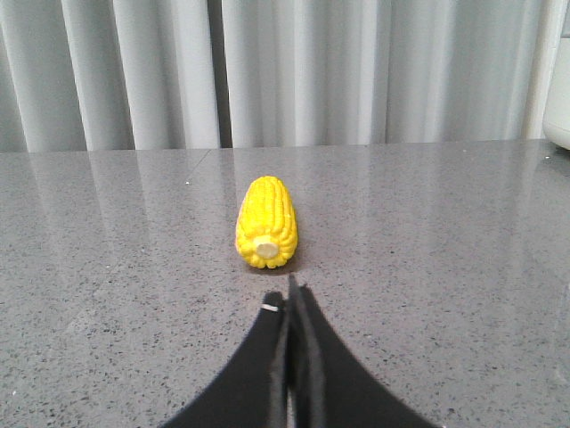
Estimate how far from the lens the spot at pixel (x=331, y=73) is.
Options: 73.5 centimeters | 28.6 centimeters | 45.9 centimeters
73.5 centimeters
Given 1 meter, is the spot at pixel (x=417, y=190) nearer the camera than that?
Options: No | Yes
Yes
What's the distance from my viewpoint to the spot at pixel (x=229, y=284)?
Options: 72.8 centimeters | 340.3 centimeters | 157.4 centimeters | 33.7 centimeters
33.7 centimeters
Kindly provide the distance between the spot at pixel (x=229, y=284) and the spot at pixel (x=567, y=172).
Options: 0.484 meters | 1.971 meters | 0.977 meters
0.484 meters
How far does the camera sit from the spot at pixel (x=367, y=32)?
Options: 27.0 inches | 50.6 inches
27.0 inches
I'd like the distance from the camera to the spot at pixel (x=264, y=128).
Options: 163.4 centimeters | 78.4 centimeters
78.4 centimeters
